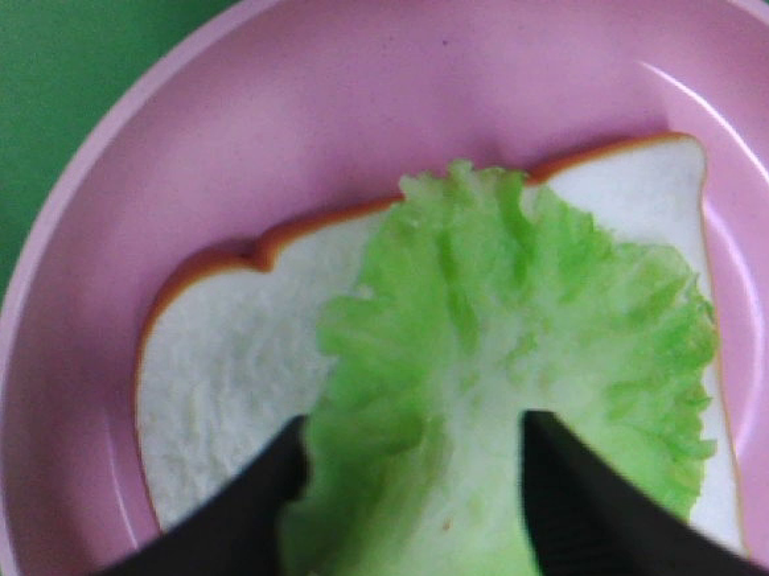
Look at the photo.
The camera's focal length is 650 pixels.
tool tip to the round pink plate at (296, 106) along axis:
1.6 in
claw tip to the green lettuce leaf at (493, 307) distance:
1.4 in
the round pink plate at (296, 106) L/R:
left
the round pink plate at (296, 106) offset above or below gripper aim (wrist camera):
up: 2.3 in
